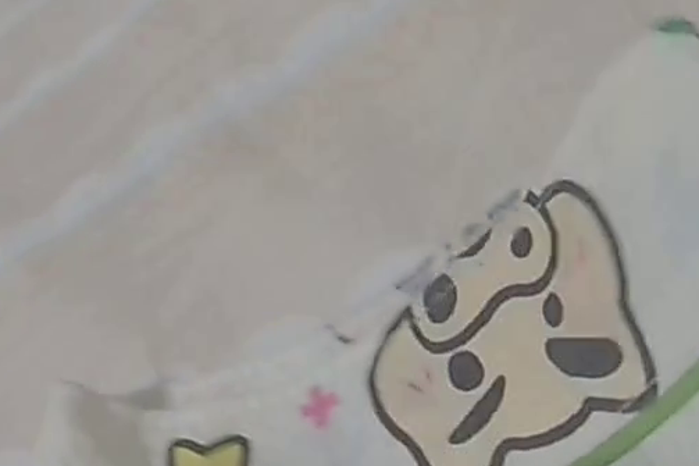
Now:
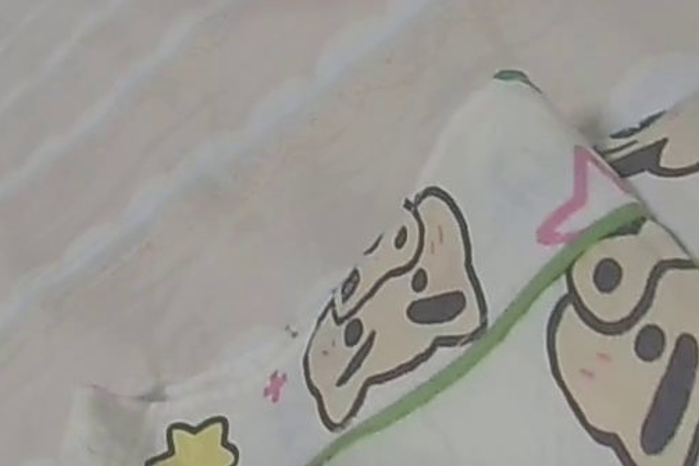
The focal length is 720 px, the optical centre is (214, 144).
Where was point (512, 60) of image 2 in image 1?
out of view
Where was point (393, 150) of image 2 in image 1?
[473, 93]
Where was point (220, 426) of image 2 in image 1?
[238, 448]
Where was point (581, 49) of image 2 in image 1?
out of view
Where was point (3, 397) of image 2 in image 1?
out of view
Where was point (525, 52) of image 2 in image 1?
out of view
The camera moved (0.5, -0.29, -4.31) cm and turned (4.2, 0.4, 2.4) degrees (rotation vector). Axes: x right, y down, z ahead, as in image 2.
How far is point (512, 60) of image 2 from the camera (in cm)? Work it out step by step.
In image 1: out of view, so can't triangulate
Estimated depth ≈ 17.3 cm
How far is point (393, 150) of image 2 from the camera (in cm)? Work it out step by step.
In image 1: (473, 93)
Lens distortion: too large to triangulate
Estimated depth ≈ 18.0 cm
